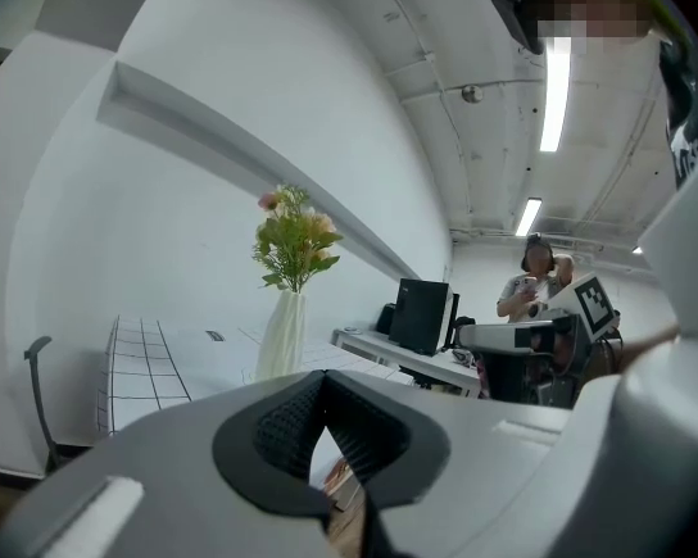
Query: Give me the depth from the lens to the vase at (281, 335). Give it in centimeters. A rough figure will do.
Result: ~27 centimeters
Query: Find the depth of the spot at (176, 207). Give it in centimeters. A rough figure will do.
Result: ~51 centimeters
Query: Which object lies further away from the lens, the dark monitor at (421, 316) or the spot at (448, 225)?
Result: The spot at (448, 225)
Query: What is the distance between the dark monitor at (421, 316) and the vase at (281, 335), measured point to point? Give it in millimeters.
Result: ~1230 millimeters
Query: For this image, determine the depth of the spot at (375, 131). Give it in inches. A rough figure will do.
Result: ~49 inches
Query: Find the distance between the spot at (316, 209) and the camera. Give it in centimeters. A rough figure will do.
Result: ~109 centimeters
